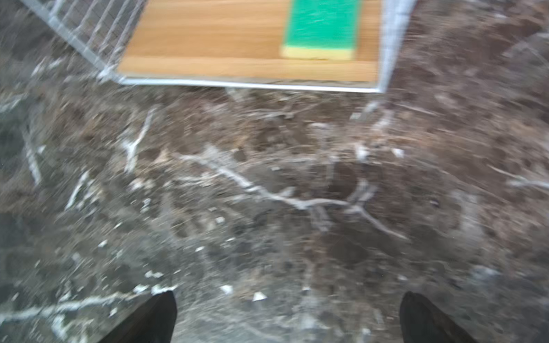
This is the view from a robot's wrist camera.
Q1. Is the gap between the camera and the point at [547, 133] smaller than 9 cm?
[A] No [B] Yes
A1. A

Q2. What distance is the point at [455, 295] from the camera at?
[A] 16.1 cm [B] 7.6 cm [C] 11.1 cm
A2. A

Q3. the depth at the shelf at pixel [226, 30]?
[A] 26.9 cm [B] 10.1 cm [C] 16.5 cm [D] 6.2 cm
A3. A

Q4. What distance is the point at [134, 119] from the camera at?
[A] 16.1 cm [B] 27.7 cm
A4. B

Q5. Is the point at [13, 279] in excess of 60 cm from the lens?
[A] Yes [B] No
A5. B

